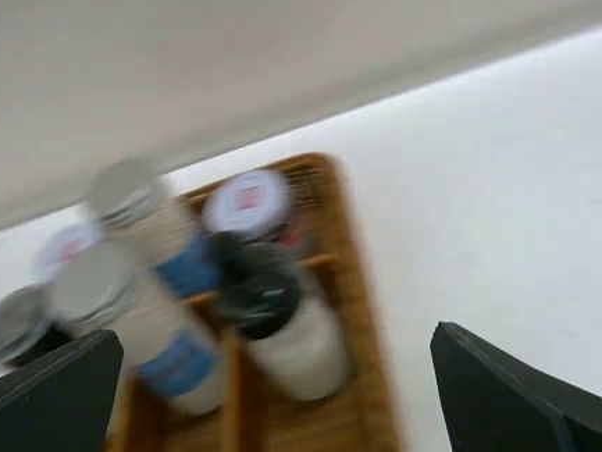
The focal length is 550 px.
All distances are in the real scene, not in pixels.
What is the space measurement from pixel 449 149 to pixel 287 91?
214 millimetres

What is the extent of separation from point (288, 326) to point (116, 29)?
15.79 inches

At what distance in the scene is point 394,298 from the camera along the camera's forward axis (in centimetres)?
43.1

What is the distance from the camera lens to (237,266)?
0.31 metres

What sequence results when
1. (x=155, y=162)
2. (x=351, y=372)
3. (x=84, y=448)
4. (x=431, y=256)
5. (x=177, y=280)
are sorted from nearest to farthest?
(x=84, y=448) → (x=351, y=372) → (x=177, y=280) → (x=431, y=256) → (x=155, y=162)

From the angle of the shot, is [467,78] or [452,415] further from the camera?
[467,78]

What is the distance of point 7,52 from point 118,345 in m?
0.55

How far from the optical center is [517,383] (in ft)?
0.32

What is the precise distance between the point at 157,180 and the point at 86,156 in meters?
0.35

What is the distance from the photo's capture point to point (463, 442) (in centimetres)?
11.9

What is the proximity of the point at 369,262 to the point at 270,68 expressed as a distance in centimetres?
27.2

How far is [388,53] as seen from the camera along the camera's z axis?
61.2cm

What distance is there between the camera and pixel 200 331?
386 millimetres

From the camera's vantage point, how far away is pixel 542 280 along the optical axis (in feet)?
1.30

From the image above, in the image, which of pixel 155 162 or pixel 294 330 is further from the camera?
pixel 155 162

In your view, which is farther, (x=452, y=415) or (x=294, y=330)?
(x=294, y=330)

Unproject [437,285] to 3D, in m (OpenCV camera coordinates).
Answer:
(0.106, 0.047, 0.424)

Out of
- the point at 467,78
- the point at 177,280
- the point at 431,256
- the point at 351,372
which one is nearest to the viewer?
the point at 351,372

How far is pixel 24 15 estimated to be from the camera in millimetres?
554

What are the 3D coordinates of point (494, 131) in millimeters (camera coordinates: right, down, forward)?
(179, -87, 516)

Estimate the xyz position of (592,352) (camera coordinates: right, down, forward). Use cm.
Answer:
(18.8, 8.2, 34.8)

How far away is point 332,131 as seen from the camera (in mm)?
605

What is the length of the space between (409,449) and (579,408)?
289 mm
